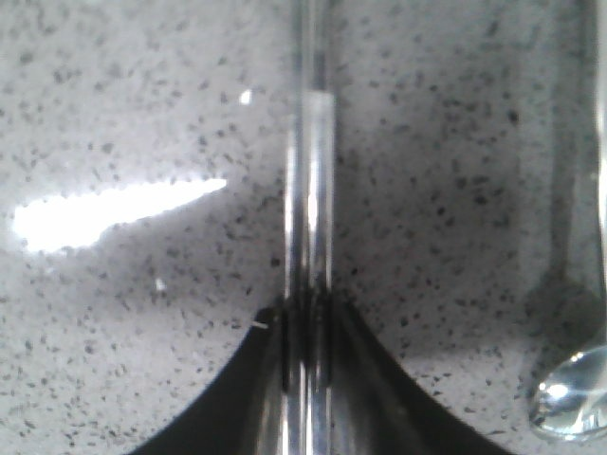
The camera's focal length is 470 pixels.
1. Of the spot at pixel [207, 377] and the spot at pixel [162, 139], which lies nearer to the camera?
the spot at pixel [162, 139]
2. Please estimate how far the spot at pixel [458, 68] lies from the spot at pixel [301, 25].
approximately 3.7 centimeters
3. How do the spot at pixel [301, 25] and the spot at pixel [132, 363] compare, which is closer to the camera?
the spot at pixel [301, 25]
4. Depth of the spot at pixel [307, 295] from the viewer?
approximately 12.0 centimeters
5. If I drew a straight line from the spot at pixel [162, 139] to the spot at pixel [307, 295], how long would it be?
approximately 5.2 centimeters
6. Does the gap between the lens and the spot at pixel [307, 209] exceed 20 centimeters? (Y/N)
N
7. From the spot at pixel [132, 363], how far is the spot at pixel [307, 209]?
approximately 6.4 centimeters
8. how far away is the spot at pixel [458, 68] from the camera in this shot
approximately 10.7 centimeters
